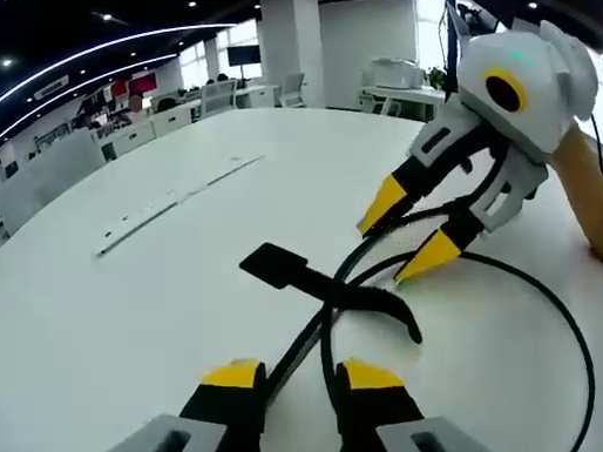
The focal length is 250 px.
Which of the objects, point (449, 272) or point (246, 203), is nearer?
point (449, 272)

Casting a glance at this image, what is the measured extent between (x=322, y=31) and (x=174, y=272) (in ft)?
17.457

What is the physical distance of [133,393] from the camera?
0.332 ft

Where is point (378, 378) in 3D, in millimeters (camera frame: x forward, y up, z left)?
(84, -62, -32)

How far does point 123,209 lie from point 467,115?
42.7 cm

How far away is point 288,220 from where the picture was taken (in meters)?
0.240

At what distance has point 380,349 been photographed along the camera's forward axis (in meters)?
0.126

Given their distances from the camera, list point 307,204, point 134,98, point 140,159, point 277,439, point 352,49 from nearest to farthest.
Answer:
point 277,439, point 307,204, point 140,159, point 134,98, point 352,49

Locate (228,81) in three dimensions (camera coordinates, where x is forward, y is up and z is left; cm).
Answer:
(218.9, 151.4, 74.6)

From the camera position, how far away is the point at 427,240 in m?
0.148

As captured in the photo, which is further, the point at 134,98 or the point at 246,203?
the point at 134,98

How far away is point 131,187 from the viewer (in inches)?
14.94

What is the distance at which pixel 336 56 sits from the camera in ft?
12.923

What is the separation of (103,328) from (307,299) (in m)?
0.170

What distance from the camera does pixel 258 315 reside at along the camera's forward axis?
153 millimetres

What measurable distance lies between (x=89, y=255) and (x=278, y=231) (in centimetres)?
24.3

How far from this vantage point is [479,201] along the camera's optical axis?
128 mm

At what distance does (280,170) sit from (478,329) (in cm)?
29.9

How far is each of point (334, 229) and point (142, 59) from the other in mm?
7014

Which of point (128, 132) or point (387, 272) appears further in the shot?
point (128, 132)

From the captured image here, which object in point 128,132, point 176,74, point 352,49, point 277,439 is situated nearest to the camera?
point 277,439

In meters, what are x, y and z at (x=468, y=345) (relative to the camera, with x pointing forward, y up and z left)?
(0.115, -0.072, -0.105)

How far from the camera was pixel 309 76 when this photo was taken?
3.473 meters
